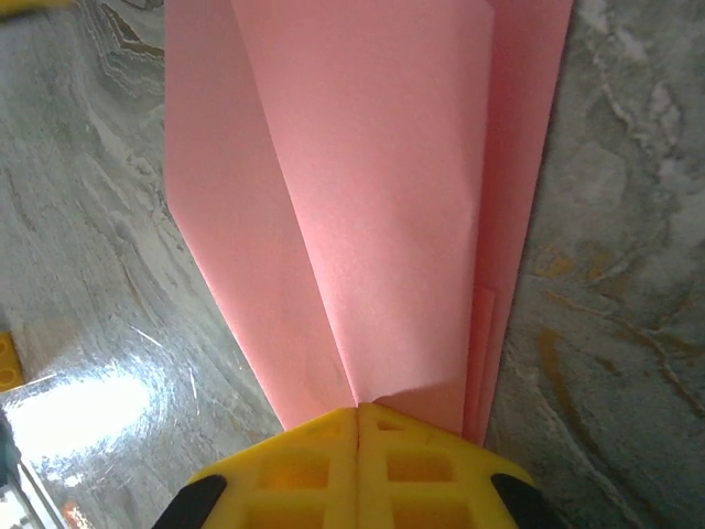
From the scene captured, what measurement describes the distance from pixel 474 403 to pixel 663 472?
1.14 inches

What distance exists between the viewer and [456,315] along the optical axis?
7.6cm

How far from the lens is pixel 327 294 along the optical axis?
92mm

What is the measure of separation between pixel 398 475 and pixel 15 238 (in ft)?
0.724

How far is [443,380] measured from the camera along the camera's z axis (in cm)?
8.0

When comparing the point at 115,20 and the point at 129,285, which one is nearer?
the point at 115,20

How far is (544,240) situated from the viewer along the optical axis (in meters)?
0.067

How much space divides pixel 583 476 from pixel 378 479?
0.035 metres

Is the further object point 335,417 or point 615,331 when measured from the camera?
point 335,417

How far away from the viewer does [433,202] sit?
74 mm

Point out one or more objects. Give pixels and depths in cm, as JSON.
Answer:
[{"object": "paper", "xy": [375, 165], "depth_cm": 7.9}]

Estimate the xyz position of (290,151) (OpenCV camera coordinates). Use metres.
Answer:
(-0.013, -0.024, 0.090)

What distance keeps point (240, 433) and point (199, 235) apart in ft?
0.192

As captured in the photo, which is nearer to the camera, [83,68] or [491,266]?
[491,266]

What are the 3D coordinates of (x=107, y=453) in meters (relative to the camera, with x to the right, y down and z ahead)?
(-0.108, 0.083, 0.187)

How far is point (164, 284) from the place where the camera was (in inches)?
5.28

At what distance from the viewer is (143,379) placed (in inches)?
6.06

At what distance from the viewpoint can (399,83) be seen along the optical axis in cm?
7.3
